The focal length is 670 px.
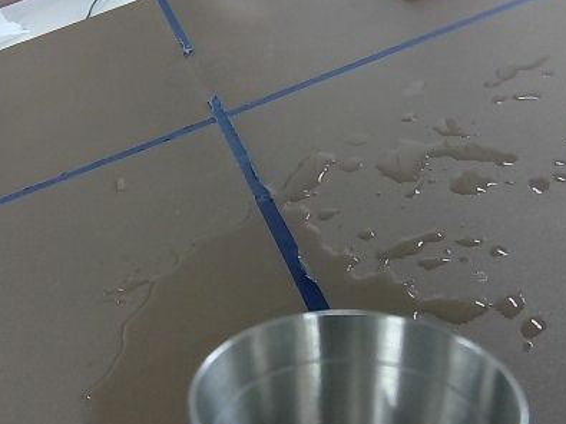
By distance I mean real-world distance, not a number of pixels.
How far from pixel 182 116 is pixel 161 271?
0.196m

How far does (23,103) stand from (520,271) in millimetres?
539

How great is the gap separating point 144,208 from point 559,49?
1.048 feet

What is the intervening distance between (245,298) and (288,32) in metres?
0.359

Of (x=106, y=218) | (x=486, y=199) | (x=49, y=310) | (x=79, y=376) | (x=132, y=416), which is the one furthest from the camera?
(x=106, y=218)

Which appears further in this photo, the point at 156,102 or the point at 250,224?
the point at 156,102

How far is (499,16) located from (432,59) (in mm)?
79

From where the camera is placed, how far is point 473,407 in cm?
22.8

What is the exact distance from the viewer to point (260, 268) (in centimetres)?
38.1

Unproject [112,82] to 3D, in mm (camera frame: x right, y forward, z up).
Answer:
(-169, 663, 129)

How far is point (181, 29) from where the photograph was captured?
0.734 meters

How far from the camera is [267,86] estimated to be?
0.565 metres

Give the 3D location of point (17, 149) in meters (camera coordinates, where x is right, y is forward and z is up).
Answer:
(-0.236, 0.597, 0.056)

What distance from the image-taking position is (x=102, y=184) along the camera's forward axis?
50.7cm

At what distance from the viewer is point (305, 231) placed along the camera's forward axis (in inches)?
15.62

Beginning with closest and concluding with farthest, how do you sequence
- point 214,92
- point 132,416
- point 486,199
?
point 132,416, point 486,199, point 214,92

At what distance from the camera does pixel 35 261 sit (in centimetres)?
44.9

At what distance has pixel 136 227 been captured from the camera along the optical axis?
44.8cm

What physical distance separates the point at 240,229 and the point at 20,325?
0.143 metres

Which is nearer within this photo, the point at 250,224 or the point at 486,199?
the point at 486,199

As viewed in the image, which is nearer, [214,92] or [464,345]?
[464,345]

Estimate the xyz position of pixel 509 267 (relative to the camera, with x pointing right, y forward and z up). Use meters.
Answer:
(0.113, 0.331, -0.027)

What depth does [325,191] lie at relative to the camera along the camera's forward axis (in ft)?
1.388
